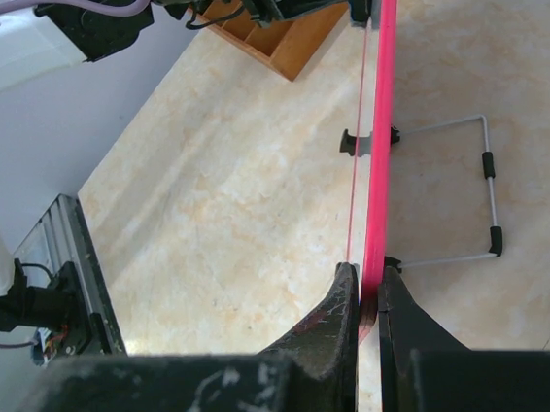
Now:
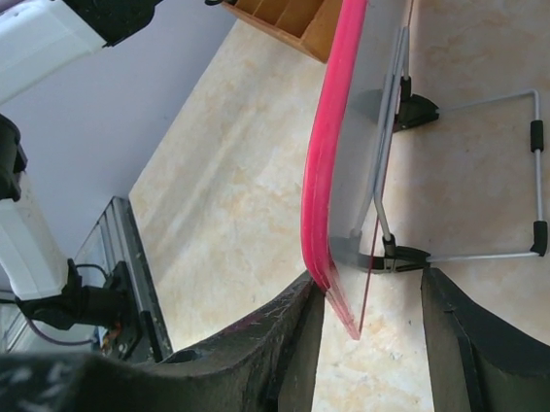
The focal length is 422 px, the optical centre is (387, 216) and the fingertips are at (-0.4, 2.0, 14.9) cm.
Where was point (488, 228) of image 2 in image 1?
[437, 246]
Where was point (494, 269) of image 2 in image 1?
[441, 279]
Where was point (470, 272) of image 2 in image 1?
[421, 282]
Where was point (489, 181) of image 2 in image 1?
[439, 203]
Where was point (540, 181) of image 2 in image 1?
[494, 202]
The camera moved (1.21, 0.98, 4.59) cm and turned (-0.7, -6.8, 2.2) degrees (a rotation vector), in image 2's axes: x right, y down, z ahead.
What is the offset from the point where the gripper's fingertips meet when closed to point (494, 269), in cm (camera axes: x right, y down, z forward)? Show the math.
In image 1: (441, 279)
Lens distortion: small
With the camera's turn undone = (441, 279) rotated by (0.7, 6.8, -2.2) degrees = (495, 272)
Disparity in y = 272 − 269 = 3 px, too small to triangulate
Depth by eye ≈ 34.4 cm
Right of the camera = (x − centre x) × depth ÷ focal length = (494 − 387) × 34.4 ÷ 422 = 8.7 cm
Down from the camera = (y − centre y) × depth ÷ focal length = (269 − 216) × 34.4 ÷ 422 = 4.3 cm
From the fingertips = (right, down, depth) − fingertips = (8.7, 4.3, 34.4) − (-0.4, 2.0, 14.9) = (9.1, 2.3, 19.5) cm
Would the fingertips close on that exact spot? no
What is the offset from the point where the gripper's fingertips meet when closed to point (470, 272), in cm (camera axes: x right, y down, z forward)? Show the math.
In image 1: (421, 282)
Lens distortion: small
With the camera's turn undone = (421, 282) rotated by (0.7, 6.8, -2.2) degrees = (474, 275)
Disparity in x = 474 − 470 = 4 px, too small to triangulate
Depth by eye ≈ 35.6 cm
Right of the camera = (x − centre x) × depth ÷ focal length = (470 − 387) × 35.6 ÷ 422 = 7.0 cm
Down from the camera = (y − centre y) × depth ÷ focal length = (272 − 216) × 35.6 ÷ 422 = 4.7 cm
From the fingertips = (right, down, depth) − fingertips = (7.0, 4.7, 35.6) − (-0.4, 2.0, 14.9) = (7.4, 2.7, 20.7) cm
Would the fingertips close on that exact spot? no
